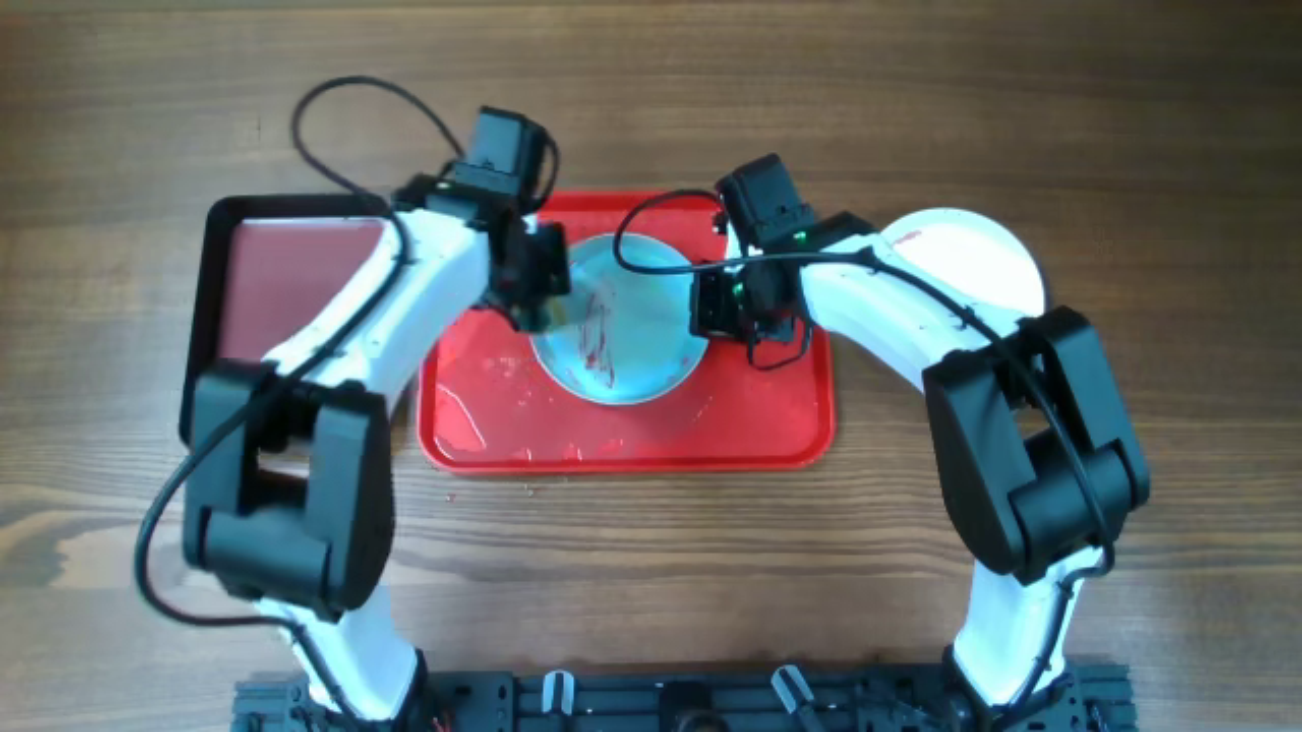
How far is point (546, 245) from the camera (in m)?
0.81
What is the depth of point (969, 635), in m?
0.66
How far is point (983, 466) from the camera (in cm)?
48.8
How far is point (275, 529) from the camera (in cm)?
47.4
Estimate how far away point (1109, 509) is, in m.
0.51
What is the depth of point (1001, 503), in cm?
49.0
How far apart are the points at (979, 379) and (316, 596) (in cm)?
36.2
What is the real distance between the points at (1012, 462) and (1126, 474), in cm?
6.9
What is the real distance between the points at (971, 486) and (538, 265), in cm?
42.4
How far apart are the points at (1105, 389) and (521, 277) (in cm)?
44.7
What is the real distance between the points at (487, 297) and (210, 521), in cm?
36.8
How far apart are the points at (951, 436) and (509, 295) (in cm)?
42.8
